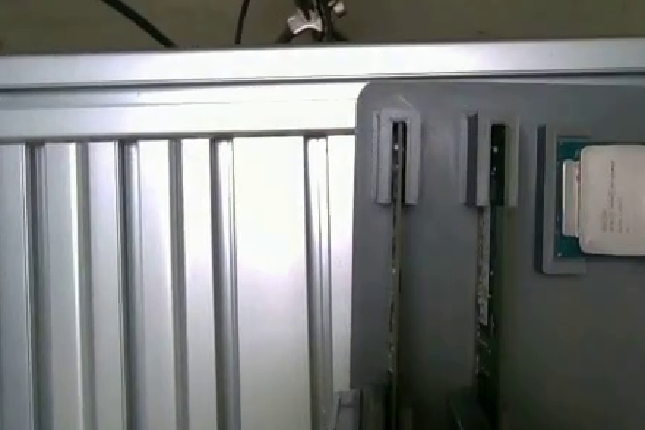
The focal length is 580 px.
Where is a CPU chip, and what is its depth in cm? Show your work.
Pixel: (625, 202)
Edge pixels: (625, 256), (627, 144)
Span in pixels = √((627 − 625)² + (256 − 144)²) = 112 px
True span ≈ 4.2 cm
Depth = focal length × true span / span in pixels = 580 × 4.2 / 112 = 21.8 cm
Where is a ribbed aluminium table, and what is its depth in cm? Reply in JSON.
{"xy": [141, 303], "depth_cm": 24.7}
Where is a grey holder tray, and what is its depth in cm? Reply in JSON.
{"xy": [593, 421], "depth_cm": 23.1}
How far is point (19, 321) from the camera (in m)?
0.245
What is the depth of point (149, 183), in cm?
24.6
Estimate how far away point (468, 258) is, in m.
0.231
